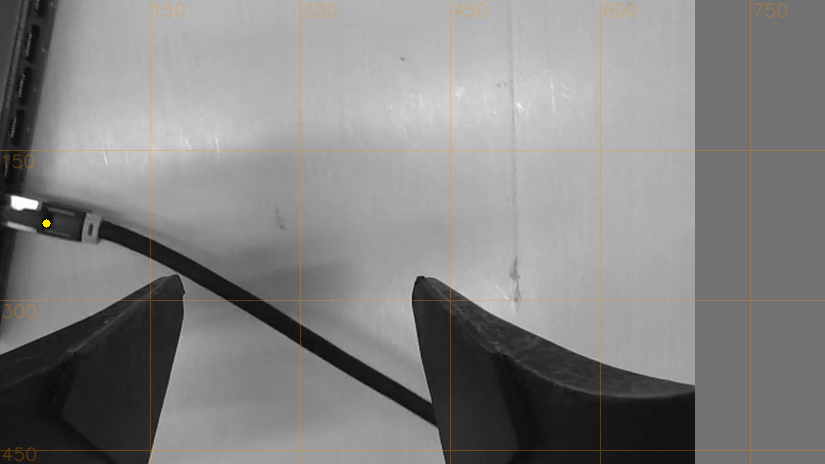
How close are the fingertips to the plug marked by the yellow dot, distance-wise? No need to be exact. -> around 0.09 m
